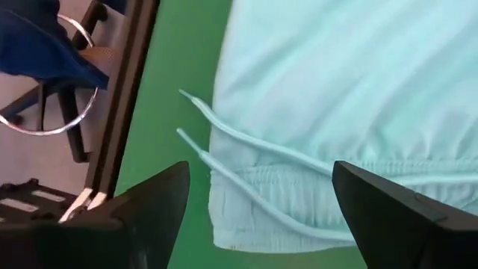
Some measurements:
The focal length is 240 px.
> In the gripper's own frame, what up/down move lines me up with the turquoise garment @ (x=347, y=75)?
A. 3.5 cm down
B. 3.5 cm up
B
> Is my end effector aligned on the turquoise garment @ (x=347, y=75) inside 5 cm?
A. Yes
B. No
B
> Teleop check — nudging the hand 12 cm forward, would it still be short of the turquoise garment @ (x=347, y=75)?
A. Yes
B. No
B
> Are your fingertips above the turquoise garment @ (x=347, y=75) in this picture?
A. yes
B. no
B
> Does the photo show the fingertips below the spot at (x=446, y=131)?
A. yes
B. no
A
